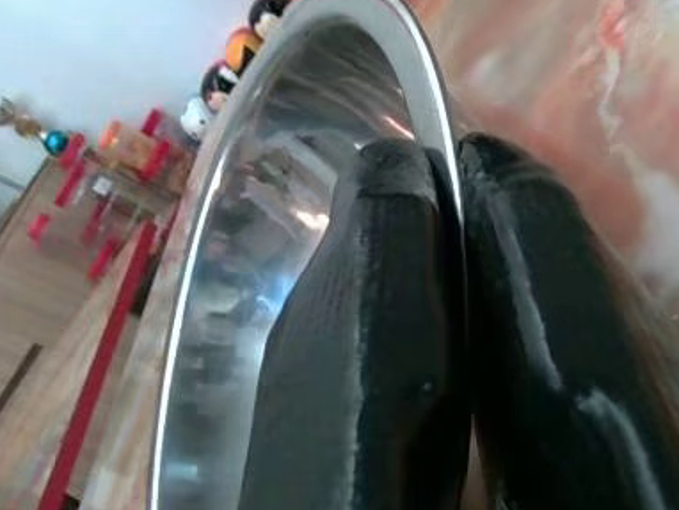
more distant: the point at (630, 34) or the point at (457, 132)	The point at (630, 34).
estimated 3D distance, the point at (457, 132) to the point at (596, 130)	75 millimetres.
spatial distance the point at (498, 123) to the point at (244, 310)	91 millimetres.
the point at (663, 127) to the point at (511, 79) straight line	76 millimetres.
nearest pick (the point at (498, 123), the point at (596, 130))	The point at (596, 130).
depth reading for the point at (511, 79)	213 millimetres.
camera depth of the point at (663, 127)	143 millimetres.
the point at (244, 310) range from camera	212 millimetres.
